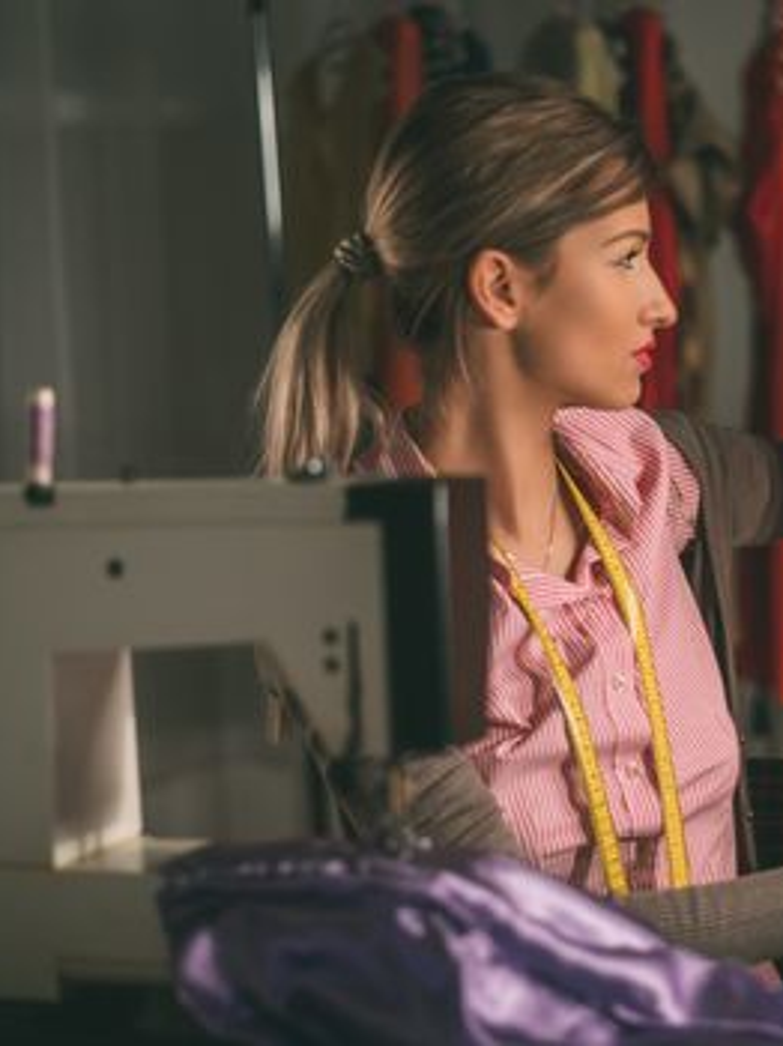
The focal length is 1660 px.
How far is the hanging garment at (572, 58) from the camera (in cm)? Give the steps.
Edges: (528, 36), (625, 84)
Physical size ≈ 17.6 cm
Apparent size = √((625 - 528)² + (84 - 36)²) = 108 px
Depth = focal length · physical size / apparent size = 1660 · 17.6 / 108 = 270.5 cm
